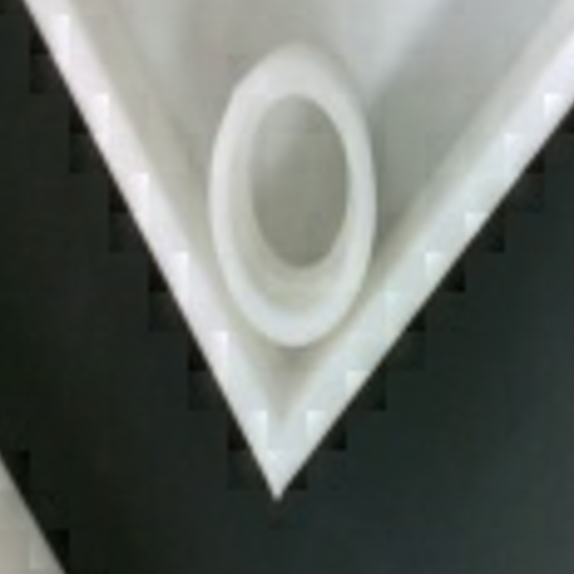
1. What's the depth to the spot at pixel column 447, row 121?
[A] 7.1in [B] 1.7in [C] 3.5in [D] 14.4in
[A]
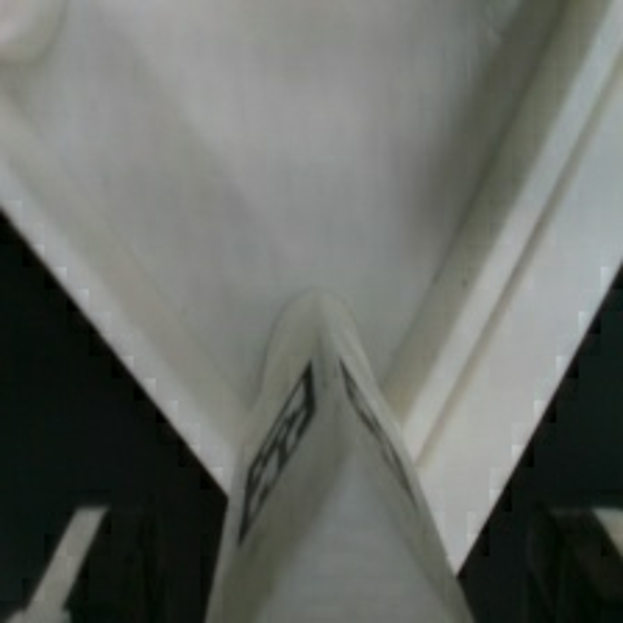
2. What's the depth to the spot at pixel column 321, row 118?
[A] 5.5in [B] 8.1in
[A]
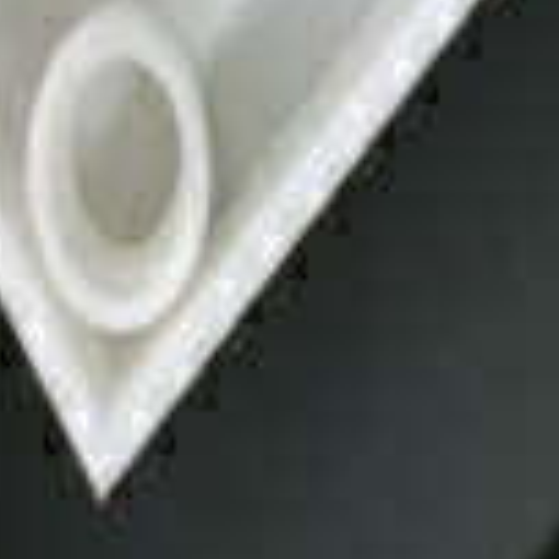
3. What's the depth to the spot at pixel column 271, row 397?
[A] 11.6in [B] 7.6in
[B]
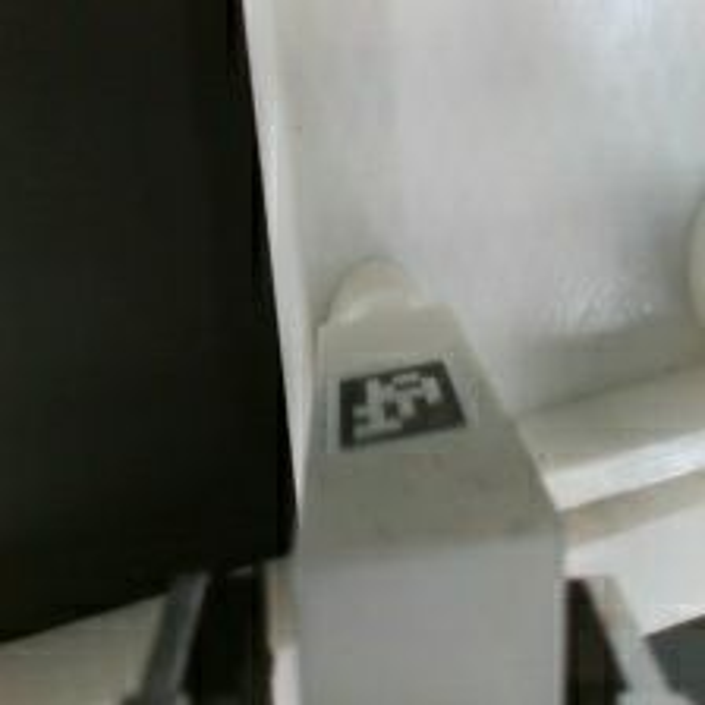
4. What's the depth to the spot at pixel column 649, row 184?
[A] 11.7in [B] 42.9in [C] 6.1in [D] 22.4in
[C]
